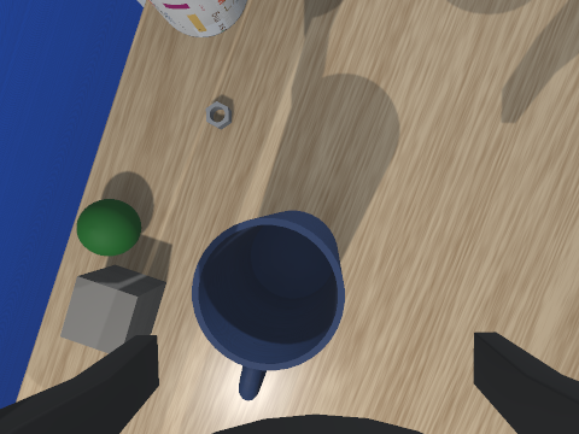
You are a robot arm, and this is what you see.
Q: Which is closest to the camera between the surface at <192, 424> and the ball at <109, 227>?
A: The ball at <109, 227>.
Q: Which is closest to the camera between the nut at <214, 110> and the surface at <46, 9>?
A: The nut at <214, 110>.
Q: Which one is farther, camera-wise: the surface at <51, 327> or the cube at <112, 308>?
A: The surface at <51, 327>.
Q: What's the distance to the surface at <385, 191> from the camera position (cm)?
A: Roughly 26.0 cm.
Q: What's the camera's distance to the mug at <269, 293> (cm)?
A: Roughly 26.3 cm.
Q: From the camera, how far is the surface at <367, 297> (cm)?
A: Roughly 26.5 cm.
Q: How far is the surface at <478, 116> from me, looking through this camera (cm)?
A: Roughly 25.1 cm.
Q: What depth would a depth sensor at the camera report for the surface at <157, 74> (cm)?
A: Roughly 27.4 cm.
